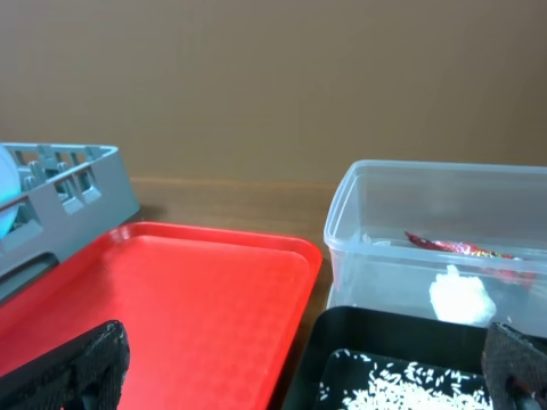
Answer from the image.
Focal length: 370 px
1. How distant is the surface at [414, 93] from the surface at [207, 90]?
13.0 in
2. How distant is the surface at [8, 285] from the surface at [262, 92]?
16.4 in
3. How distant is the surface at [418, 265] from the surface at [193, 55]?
19.8 in
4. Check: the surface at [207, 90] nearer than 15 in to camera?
Nope
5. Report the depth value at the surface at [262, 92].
23.5 in
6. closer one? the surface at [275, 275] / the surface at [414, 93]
The surface at [275, 275]
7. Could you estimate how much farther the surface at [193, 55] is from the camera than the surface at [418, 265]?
13.5 in
